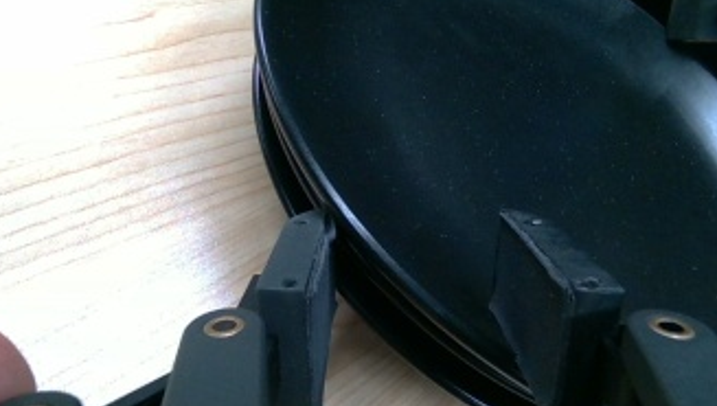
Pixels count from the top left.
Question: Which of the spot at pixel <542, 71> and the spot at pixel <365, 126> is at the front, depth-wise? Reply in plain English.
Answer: The spot at pixel <365, 126> is closest.

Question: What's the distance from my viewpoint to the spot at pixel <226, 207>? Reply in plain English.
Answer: Around 14.5 cm.

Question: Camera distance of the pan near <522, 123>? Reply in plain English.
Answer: The pan near <522, 123> sits about 18.5 cm away.

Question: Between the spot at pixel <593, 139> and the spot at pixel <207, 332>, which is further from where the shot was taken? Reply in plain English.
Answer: the spot at pixel <593, 139>

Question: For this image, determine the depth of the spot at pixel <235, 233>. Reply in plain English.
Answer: It's about 14.2 cm away.

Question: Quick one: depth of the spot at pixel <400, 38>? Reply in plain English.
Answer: Estimated at 18.2 cm.

